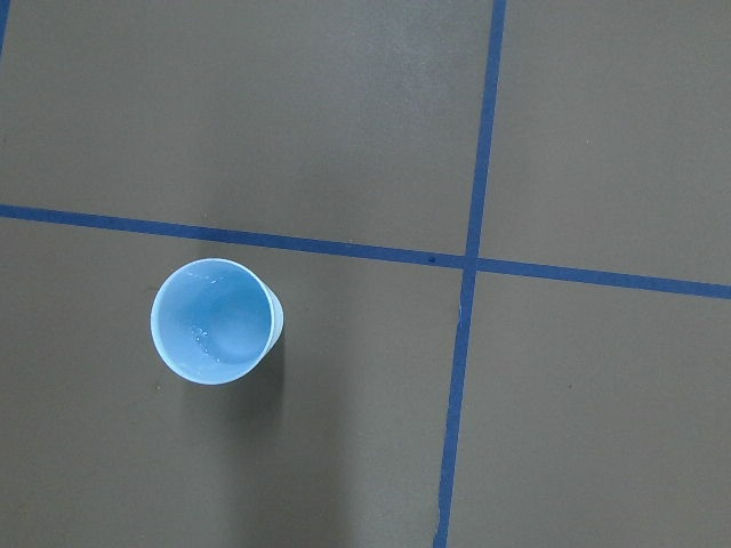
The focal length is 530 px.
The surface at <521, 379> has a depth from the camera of 0.401 metres.
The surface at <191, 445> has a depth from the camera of 0.407 metres.
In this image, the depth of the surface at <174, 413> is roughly 0.409 metres.
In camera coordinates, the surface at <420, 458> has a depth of 0.400 metres.
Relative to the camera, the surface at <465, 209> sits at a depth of 0.409 metres.
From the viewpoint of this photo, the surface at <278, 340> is 0.409 metres away.
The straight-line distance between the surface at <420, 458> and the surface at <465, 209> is 0.194 metres.
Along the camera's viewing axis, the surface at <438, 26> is 0.417 metres out.
